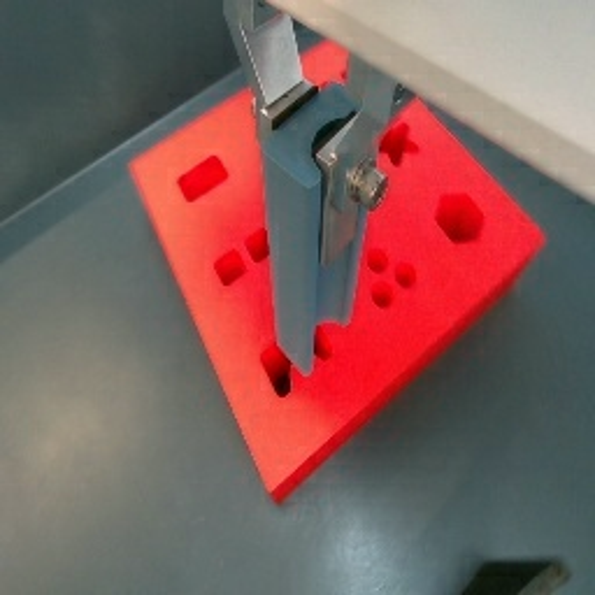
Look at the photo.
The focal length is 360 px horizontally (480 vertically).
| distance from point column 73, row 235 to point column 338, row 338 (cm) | 26 |
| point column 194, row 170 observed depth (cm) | 29 |
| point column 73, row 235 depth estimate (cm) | 34 |
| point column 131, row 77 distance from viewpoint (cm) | 35 |
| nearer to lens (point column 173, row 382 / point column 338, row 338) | point column 338, row 338 |
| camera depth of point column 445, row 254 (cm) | 25 |
